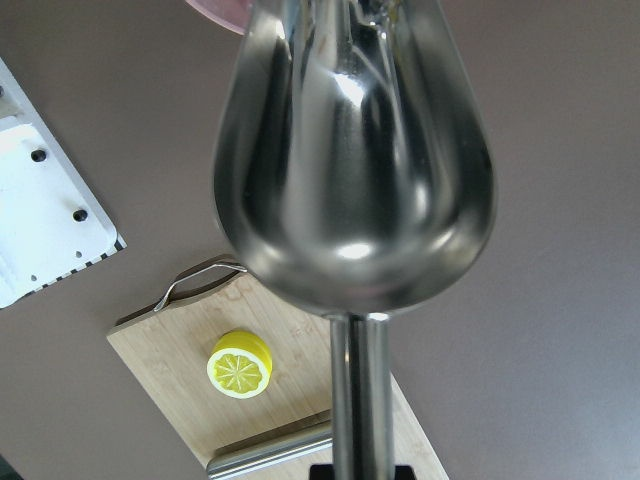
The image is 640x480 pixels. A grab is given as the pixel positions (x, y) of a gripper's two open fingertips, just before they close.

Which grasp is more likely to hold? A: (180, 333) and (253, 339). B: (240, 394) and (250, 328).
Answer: B

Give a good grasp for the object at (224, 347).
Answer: [[204, 344], [280, 378]]

